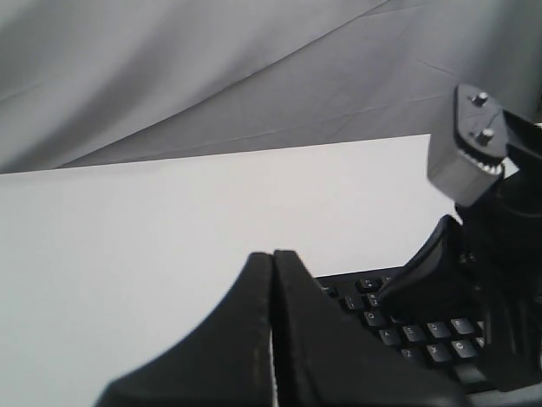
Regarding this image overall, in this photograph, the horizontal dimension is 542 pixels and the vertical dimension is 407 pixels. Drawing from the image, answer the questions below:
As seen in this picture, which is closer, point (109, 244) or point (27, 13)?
point (109, 244)

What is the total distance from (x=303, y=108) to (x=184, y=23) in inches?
13.23

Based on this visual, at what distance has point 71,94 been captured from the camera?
35.37 inches

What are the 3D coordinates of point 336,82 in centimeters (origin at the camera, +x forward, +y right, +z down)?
(100.9, 15.7, -28.8)

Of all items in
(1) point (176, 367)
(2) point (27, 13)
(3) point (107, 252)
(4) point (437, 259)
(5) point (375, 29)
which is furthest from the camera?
(5) point (375, 29)

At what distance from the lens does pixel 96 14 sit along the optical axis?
2.702ft

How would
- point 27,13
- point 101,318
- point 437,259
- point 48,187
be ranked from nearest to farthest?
point 437,259, point 101,318, point 48,187, point 27,13

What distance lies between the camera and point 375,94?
41.08 inches

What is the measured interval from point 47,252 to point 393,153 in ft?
1.481

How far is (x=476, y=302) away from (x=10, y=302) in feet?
1.272

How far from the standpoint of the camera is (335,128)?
3.520 feet

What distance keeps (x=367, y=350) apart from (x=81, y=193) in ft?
1.811

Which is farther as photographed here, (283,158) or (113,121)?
(113,121)

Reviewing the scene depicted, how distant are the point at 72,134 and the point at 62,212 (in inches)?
19.52

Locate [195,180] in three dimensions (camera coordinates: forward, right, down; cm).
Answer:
(56.9, -10.1, -3.1)

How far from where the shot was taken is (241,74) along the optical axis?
3.137 feet

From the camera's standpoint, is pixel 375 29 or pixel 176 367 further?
pixel 375 29

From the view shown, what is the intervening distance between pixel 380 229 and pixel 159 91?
66.4cm

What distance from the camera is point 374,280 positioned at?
1.195ft

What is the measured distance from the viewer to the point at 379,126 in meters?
1.090

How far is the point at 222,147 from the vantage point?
1047mm

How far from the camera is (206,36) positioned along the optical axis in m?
0.894

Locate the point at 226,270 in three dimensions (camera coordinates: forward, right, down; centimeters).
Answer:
(42.4, -4.4, 6.6)
